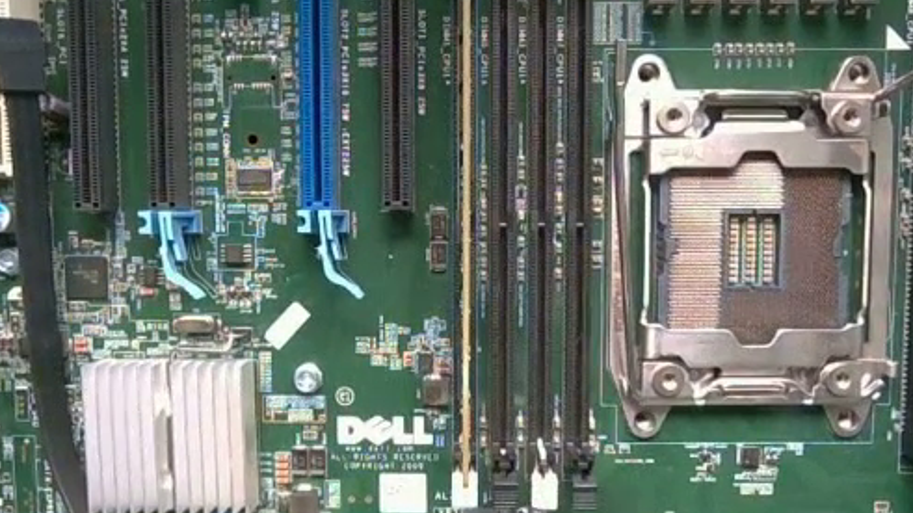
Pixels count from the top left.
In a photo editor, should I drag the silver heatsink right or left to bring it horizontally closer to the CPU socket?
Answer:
right
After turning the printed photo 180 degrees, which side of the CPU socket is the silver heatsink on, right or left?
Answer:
right
